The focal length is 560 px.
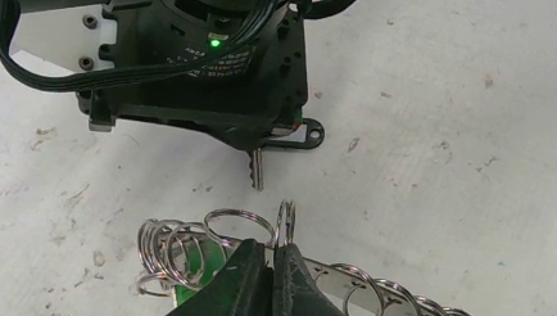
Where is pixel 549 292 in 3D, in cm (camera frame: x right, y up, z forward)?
(14.2, -7.0, 28.2)

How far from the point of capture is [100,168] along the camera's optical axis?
14.16 inches

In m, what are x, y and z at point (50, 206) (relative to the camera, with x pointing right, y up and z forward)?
(-0.143, -0.031, 0.350)

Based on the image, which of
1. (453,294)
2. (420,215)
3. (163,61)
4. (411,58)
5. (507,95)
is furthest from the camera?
(411,58)

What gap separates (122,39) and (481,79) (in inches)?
9.01

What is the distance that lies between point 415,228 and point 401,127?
6.8cm

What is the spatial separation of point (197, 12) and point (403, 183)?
178 millimetres

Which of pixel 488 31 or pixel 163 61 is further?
pixel 488 31

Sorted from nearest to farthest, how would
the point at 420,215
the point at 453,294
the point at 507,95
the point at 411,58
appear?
the point at 453,294
the point at 420,215
the point at 507,95
the point at 411,58

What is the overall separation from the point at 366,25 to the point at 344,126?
0.086m

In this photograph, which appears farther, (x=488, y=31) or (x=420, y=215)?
(x=488, y=31)

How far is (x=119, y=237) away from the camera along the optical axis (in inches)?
13.07

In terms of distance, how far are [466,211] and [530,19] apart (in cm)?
15.4

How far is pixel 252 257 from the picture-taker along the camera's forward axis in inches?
4.97

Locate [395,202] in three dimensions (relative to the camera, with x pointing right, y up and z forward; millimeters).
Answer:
(68, -26, 320)

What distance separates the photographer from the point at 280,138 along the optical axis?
1.152 ft

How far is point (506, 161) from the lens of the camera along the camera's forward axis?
1.063ft

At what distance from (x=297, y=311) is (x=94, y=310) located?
249 millimetres

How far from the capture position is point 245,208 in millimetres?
331

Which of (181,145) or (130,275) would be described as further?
(181,145)

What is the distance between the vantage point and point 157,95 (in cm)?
23.3

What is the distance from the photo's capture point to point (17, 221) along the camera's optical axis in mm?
348

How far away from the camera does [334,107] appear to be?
360 mm
